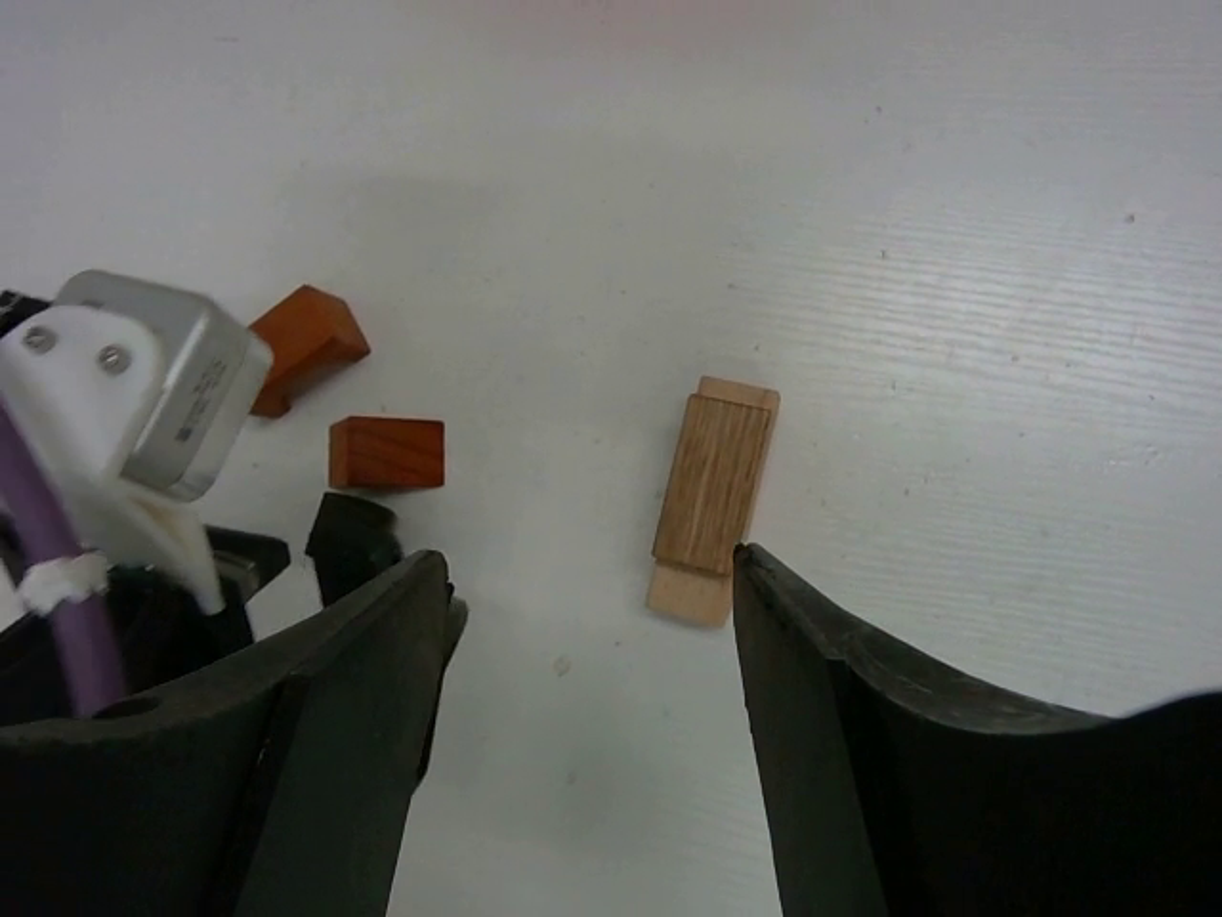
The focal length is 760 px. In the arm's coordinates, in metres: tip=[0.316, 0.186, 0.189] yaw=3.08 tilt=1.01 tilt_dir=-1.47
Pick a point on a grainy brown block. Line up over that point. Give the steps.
Grainy brown block: at (694, 593)
Spot straight below the gripper: (684, 556)
Error right in the image ≈ 0.001 m
Error up in the image ≈ -0.014 m
Image right, in the arm's axes = (cos(yaw), sin(yaw)) = (cos(3.08), sin(3.08)) = (-0.998, 0.062)
Image up, in the arm's axes = (-sin(yaw), cos(yaw)) = (-0.062, -0.998)
Move = error right × image right + error up × image up = 0.001 × (-0.998, 0.062) + (-0.014) × (-0.062, -0.998) = (0.000, 0.014) m
New position = tip + move = (0.316, 0.186) + (0.000, 0.014) = (0.316, 0.200) m
Length of the move = √(0.000² + 0.014²) = 0.014 m
Lined up before moving (within 0.02 m)? 0.014 < 0.02, so yes
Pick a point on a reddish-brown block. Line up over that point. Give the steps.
Reddish-brown block: at (375, 449)
Spot straight below the gripper: (684, 556)
Error right in the image ≈ -0.135 m
Error up in the image ≈ 0.045 m
Image right, in the arm's axes = (cos(yaw), sin(yaw)) = (cos(3.08), sin(3.08)) = (-0.998, 0.062)
Image up, in the arm's axes = (-sin(yaw), cos(yaw)) = (-0.062, -0.998)
Move = error right × image right + error up × image up = -0.135 × (-0.998, 0.062) + 0.045 × (-0.062, -0.998) = (0.132, -0.053) m
New position = tip + move = (0.316, 0.186) + (0.132, -0.053) = (0.448, 0.133) m
Length of the move = √(0.132² + (-0.053)²) = 0.142 m
Lined up before moving (within 0.02 m)? 0.142 ≥ 0.02, so no
